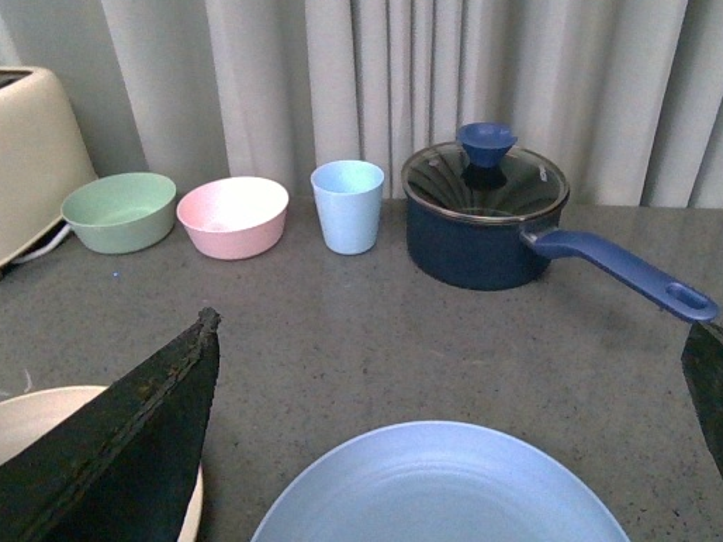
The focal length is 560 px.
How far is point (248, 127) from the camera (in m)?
0.655
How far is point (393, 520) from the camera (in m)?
0.343
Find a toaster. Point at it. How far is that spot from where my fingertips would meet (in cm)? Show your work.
Where the fingertips would meet: at (445, 336), depth ≈ 10.0 cm
Toaster: at (17, 147), depth ≈ 57.1 cm
Ahead = object depth − fingertip depth = 57.1 − 10.0 = 47.1 cm
Right of the fingertips ≈ -40.3 cm
Down from the fingertips ≈ -8.8 cm
Total distance = √(ahead² + right² + down²) = √(47.1² + (-40.3)² + (-8.8)²) = 62.6 cm
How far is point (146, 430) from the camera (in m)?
0.075
